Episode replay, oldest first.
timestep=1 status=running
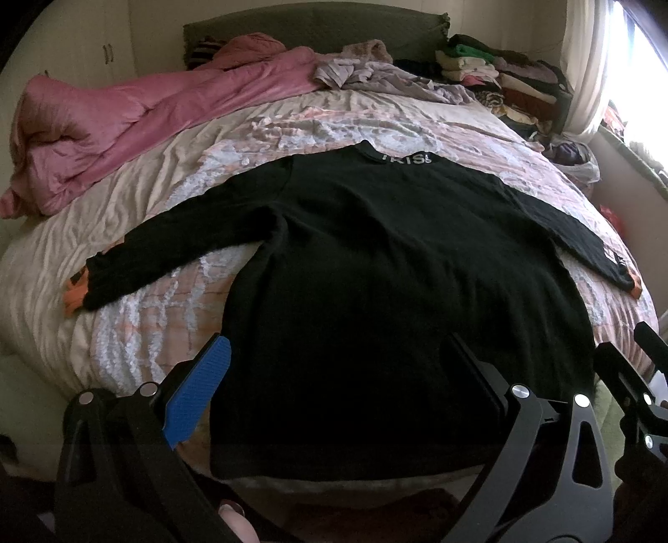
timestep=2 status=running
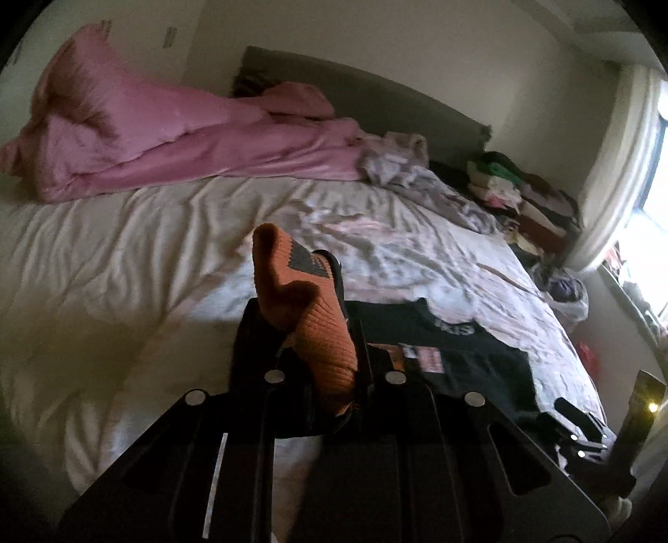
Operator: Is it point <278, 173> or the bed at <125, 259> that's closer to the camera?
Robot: Pretty sure it's the bed at <125, 259>.
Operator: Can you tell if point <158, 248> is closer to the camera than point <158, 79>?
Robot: yes
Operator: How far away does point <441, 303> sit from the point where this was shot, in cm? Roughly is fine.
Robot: The depth is 47 cm.
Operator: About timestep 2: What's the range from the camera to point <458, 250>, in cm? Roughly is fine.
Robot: It's roughly 76 cm from the lens.
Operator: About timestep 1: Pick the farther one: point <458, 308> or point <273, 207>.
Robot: Point <273, 207> is the farther one.
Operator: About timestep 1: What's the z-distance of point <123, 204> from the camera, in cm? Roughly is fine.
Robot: 36 cm, roughly.
